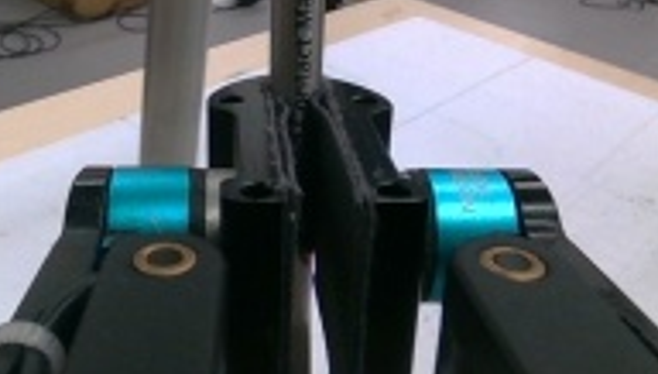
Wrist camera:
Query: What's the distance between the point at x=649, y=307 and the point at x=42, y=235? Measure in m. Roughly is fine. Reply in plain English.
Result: 0.33 m or so.
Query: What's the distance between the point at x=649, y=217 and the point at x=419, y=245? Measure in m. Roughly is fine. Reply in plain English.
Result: 0.49 m or so.
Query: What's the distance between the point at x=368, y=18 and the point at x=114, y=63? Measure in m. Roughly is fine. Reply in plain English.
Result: 1.47 m or so.
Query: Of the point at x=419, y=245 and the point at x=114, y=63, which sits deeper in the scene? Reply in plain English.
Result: The point at x=114, y=63 sits farther back.
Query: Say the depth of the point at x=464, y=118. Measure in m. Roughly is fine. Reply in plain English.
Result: Estimated at 0.61 m.
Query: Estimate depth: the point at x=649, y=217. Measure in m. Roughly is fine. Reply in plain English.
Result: 0.53 m or so.
